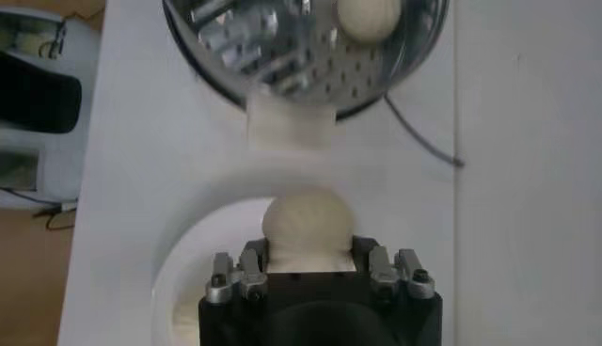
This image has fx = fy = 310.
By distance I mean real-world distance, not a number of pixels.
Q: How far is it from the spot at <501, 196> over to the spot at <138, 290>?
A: About 547 mm.
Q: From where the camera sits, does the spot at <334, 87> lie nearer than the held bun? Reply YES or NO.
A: NO
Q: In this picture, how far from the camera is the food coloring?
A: This photo doesn't show any food coloring.
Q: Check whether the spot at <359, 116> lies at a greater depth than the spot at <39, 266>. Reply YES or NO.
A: NO
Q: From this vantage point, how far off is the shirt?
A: I can't spot any shirt.
